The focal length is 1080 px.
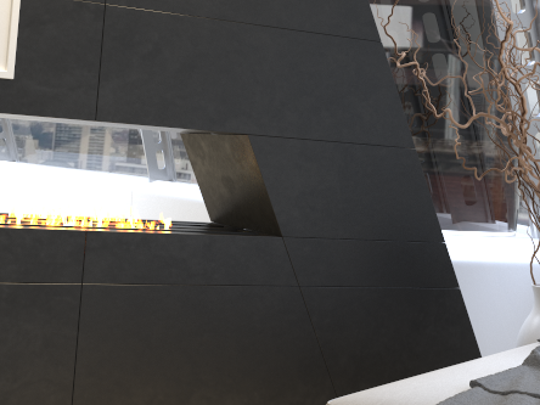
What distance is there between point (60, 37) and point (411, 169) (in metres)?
1.60

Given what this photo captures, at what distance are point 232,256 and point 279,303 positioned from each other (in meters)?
0.29

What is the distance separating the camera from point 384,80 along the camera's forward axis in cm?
452

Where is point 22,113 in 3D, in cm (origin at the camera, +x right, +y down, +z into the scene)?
(-88, -32, 387)

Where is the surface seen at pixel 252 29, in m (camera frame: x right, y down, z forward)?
(-0.07, -0.68, 4.24)

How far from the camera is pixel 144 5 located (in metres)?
4.04

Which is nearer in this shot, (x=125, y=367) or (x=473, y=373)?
(x=473, y=373)

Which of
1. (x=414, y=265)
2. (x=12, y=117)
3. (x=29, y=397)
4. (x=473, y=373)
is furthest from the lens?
(x=414, y=265)

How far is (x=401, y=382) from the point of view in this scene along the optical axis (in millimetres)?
3215

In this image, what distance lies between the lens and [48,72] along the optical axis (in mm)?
3903

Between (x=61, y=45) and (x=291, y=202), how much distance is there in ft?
3.65

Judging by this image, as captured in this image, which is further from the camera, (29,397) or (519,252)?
(519,252)

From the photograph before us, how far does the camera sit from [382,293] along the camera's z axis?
4.58m

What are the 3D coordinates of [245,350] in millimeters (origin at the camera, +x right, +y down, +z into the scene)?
(-96, 580, 4319)

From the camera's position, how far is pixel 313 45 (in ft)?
14.3

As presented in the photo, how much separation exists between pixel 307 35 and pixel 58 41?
3.34 ft

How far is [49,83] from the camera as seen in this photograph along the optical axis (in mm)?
3909

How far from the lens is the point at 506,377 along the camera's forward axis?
317cm

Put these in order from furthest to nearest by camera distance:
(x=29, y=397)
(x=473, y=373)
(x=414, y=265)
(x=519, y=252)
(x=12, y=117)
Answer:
1. (x=519, y=252)
2. (x=414, y=265)
3. (x=12, y=117)
4. (x=29, y=397)
5. (x=473, y=373)

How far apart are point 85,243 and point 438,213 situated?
7.84 feet

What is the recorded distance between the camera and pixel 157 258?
4.13m

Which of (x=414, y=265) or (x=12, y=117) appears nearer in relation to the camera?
(x=12, y=117)

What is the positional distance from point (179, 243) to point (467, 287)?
1.91 m
